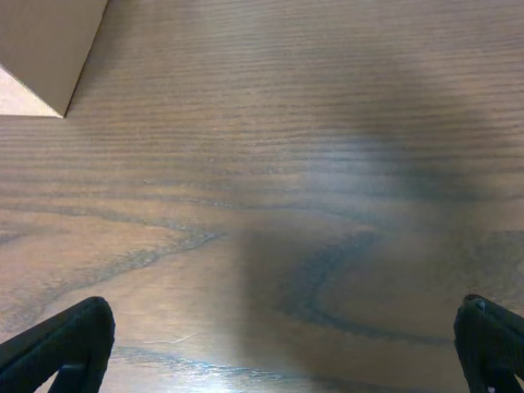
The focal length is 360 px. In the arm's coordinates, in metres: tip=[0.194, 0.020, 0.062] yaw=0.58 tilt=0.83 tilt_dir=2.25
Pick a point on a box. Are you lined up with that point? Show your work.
Box: at (13, 44)
Going straight down, the gripper lands at: (297, 333)
Offset right in the picture ≈ -0.145 m
Offset up in the picture ≈ 0.139 m
Picture right, in the arm's axes = (cos(yaw), sin(yaw)) = (cos(0.58), sin(0.58)) = (0.836, 0.548)
Picture up, in the arm's axes = (-sin(yaw), cos(yaw)) = (-0.548, 0.836)
Move = offset right · picture right + offset up · picture up = -0.145 · (0.836, 0.548) + 0.139 · (-0.548, 0.836) = (-0.197, 0.037) m
Goal = tip + move = (0.194, 0.020) + (-0.197, 0.037) = (-0.003, 0.057) m
Length of the move = √((-0.197)² + 0.037²) = 0.200 m
Lined up (within 0.02 m)? 0.200 ≥ 0.02, so no
